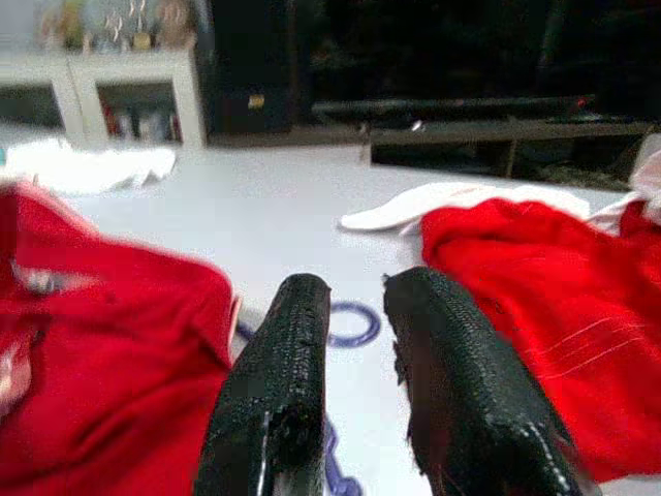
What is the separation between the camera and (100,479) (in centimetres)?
18.5

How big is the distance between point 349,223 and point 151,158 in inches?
17.01

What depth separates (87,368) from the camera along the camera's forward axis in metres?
0.21

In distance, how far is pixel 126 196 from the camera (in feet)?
2.04

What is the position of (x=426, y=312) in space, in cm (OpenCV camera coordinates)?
(1.8, 1.4, 7.9)

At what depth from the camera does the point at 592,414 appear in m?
0.21

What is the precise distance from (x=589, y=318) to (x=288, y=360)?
0.23 metres

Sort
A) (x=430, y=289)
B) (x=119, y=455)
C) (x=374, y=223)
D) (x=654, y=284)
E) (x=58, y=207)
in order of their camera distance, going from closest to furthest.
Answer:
(x=430, y=289) < (x=119, y=455) < (x=654, y=284) < (x=58, y=207) < (x=374, y=223)

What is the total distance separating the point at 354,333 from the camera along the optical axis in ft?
1.05

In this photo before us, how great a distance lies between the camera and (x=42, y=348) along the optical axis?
221mm

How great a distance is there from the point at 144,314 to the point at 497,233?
28.8cm

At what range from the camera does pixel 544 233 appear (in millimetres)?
349

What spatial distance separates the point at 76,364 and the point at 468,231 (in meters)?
0.31

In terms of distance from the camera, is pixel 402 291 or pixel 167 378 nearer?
pixel 402 291

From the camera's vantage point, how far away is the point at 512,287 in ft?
0.90

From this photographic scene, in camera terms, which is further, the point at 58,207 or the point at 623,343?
the point at 58,207

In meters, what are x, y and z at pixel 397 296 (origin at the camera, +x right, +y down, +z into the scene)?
(0.015, 0.013, 0.096)

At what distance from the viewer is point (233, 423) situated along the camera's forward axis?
0.191ft

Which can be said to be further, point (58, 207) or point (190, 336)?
point (58, 207)

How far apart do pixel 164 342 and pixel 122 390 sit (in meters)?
0.03

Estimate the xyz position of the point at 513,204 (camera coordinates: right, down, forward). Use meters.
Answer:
(0.170, -0.035, 0.385)

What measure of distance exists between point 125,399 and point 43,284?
138 millimetres

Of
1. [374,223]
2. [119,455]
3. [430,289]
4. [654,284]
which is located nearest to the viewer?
[430,289]
